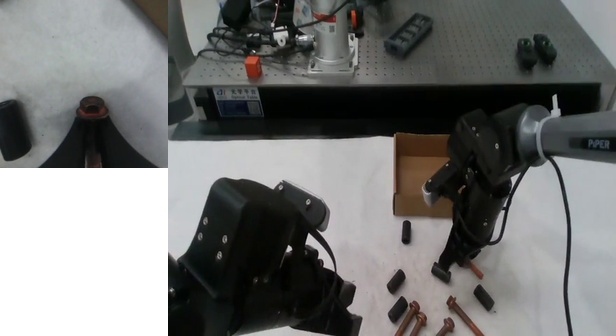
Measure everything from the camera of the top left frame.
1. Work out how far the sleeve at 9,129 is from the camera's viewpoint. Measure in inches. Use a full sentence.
The sleeve at 9,129 sits 4.0in from the camera.
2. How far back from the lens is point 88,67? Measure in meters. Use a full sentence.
From the viewpoint of this photo, point 88,67 is 0.102m away.
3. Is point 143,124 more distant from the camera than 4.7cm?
Yes
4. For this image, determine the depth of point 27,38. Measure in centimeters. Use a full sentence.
Point 27,38 has a depth from the camera of 9.8cm.
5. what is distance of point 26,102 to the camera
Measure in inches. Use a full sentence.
Measured from the camera, point 26,102 is 4.3in away.
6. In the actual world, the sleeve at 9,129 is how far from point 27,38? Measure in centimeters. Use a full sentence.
From the sleeve at 9,129 to point 27,38 it is 5.3cm.
